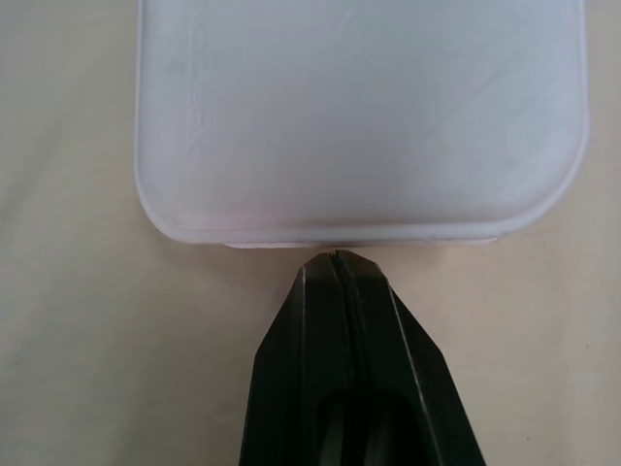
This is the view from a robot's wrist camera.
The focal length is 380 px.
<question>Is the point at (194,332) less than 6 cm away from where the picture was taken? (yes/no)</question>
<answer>no</answer>
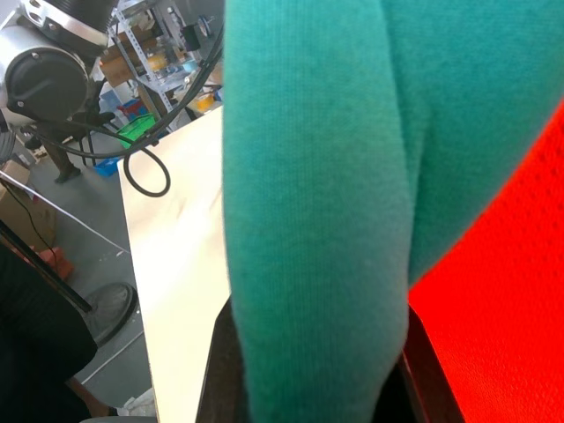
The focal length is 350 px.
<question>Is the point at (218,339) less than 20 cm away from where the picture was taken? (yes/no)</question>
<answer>yes</answer>
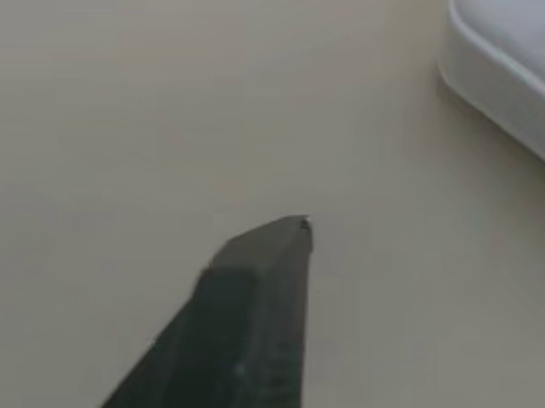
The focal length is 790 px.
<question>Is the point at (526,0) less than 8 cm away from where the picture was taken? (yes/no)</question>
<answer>no</answer>
